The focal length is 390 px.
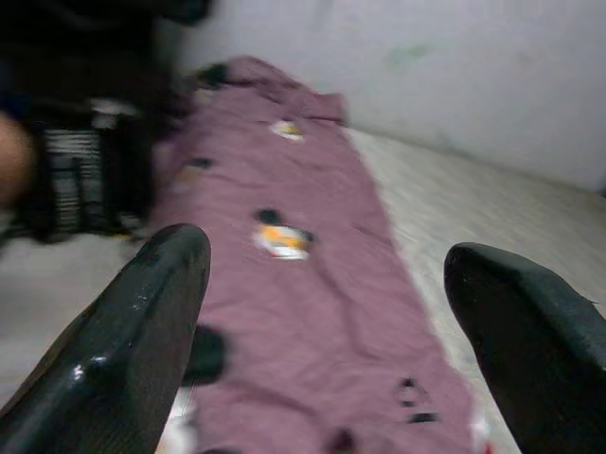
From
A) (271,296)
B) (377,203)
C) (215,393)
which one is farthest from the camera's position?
(377,203)

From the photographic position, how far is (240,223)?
0.684 metres

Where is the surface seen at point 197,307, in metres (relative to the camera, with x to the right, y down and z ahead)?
(-0.027, 0.020, 0.096)

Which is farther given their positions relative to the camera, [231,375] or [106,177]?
[106,177]

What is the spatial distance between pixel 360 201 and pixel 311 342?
43.5 cm

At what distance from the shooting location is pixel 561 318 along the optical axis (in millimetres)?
62

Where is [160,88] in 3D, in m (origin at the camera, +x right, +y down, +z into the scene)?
(-0.367, -0.354, 0.962)

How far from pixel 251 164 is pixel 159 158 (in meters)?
0.350

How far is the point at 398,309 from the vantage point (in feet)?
2.008

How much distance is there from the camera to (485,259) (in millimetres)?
85

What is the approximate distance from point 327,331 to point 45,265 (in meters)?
0.807

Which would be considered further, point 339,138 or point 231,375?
point 339,138

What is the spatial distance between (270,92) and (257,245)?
2.204 feet

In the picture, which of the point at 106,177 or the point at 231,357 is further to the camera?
the point at 106,177

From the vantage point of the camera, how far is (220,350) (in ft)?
1.463

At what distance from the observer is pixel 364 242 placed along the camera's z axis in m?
0.745

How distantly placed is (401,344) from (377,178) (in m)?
0.596

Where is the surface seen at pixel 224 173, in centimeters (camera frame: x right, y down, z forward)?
(-16.9, -11.4, 79.7)

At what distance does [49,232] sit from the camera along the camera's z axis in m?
1.000

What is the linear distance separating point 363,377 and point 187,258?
0.445m

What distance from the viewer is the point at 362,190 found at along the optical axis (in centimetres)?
91.2

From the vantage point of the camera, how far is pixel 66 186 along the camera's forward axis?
958 millimetres

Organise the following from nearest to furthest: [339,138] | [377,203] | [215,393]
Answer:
1. [215,393]
2. [377,203]
3. [339,138]
